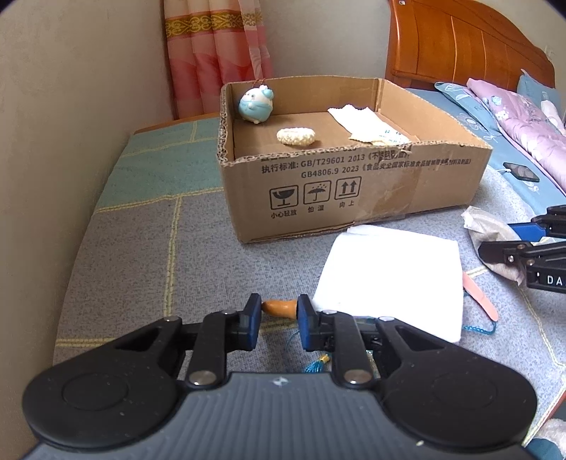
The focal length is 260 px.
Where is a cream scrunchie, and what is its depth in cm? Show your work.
Location: (295, 135)
Opposite edges: (276, 137), (316, 137)
Size in pixels = 316 - 276 = 40 px
Physical size ≈ 4.3 cm
Distance from the camera = focal length · physical size / size in pixels = 260 · 4.3 / 40 = 27.9 cm
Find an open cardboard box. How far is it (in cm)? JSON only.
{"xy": [354, 184], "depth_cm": 18.5}
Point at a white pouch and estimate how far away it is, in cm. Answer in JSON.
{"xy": [368, 124], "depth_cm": 31.0}
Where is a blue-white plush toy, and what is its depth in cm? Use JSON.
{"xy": [255, 104], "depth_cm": 31.0}
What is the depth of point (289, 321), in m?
0.166
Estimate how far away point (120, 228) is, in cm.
22.9
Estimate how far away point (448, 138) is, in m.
0.244
